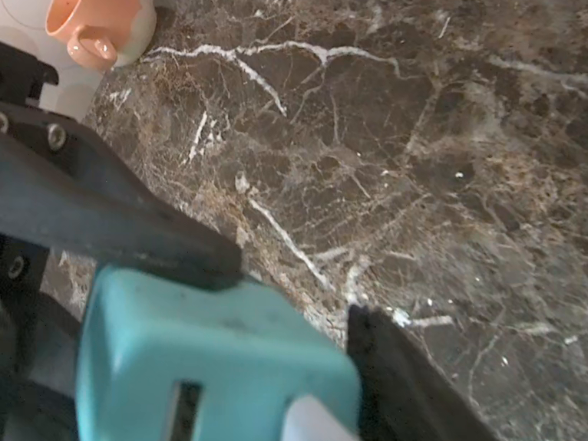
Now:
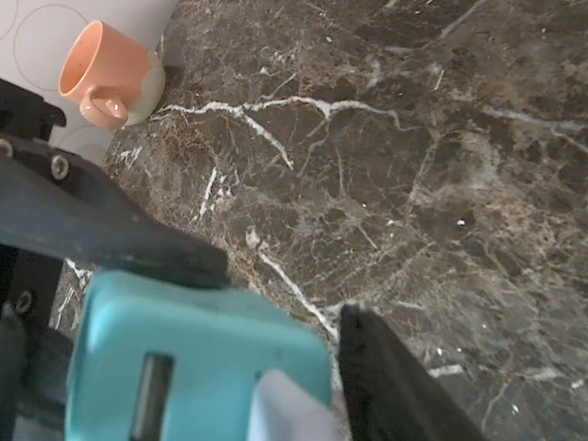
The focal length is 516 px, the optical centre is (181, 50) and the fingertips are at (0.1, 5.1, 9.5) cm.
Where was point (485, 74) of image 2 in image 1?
[494, 22]
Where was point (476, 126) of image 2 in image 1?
[481, 77]
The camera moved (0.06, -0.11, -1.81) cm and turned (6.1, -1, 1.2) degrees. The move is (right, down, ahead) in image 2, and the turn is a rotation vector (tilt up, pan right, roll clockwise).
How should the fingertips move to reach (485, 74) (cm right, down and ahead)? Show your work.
In image 1: (494, 22)
Lens distortion: small
With the camera's turn undone = (494, 22) rotated by (-6.1, 1, -1.2) degrees = (506, 70)
Disparity in x = 506 − 485 = 21 px
Pixels from centre = 506 − 181 = 325 px
Depth = (focal length × move right − pixels from centre × move ahead) / disparity = (516 × 0.06 − 325 × (-1.81)) / 21 = (30.96 − (-588.25)) / 21 = 619.21 / 21 = 29.5 cm
Right of the camera = (x − centre x) × depth / focal length = (485 − 181) × 29.5 / 516 = 17.4 cm
Down from the camera = (y − centre y) × depth / focal length = (74 − 50) × 29.5 / 516 = 1.4 cm
From the fingertips = (right, down, depth) − fingertips = (17.4, 1.4, 29.5) − (0.1, 5.1, 9.5) = (17.3, -3.7, 20.0) cm
If I closed now, would that point be between the fingertips? no
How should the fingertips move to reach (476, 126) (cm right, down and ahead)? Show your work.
In image 1: (481, 77)
Lens distortion: small
With the camera's turn undone = (481, 77) rotated by (-6.1, 1, -1.2) degrees = (498, 127)
Disparity in x = 498 − 476 = 22 px
Pixels from centre = 498 − 181 = 317 px
Depth = (focal length × move right − pixels from centre × move ahead) / disparity = (516 × 0.06 − 317 × (-1.81)) / 22 = (30.96 − (-573.77)) / 22 = 604.73 / 22 = 27.5 cm
Right of the camera ≈ 15.7 cm
Down from the camera ≈ 3.8 cm
From the fingertips = (right, down, depth) − fingertips = (15.7, 3.8, 27.5) − (0.1, 5.1, 9.5) = (15.6, -1.3, 18.0) cm
If I closed now, would that point be between the fingertips? no
